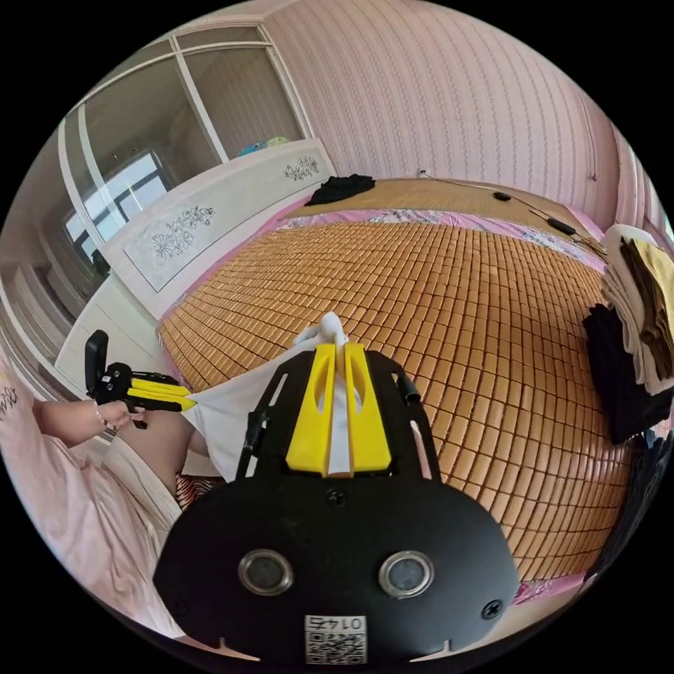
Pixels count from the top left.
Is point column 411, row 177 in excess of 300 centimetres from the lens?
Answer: no
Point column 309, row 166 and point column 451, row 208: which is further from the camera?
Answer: Point column 309, row 166 is farther.
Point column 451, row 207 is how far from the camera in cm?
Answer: That's 76.6 centimetres.
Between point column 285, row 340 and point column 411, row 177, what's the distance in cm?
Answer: That's roughly 197.8 centimetres.
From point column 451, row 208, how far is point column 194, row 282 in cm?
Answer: Close to 157.4 centimetres.
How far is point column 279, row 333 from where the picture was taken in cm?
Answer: Point column 279, row 333 sits about 49.1 centimetres away.
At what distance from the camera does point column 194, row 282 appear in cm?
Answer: That's 105.8 centimetres.
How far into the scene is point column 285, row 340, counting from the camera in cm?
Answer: About 47.1 centimetres from the camera.
